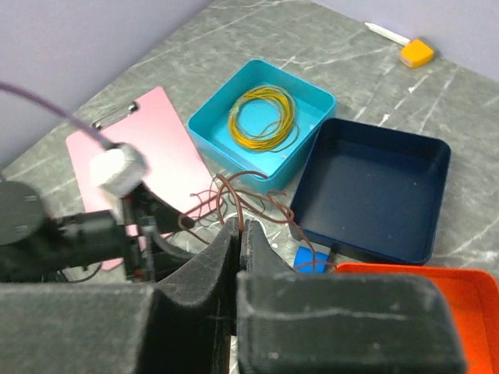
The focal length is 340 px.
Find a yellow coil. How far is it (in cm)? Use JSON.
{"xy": [260, 142], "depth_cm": 56.5}
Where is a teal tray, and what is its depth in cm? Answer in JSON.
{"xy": [255, 77], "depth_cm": 61.9}
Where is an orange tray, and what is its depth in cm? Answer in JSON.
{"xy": [468, 287], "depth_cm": 42.1}
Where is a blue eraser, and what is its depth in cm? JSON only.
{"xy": [303, 256], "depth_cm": 45.9}
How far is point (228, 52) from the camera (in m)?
0.699
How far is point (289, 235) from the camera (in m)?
0.497
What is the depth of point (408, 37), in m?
0.620
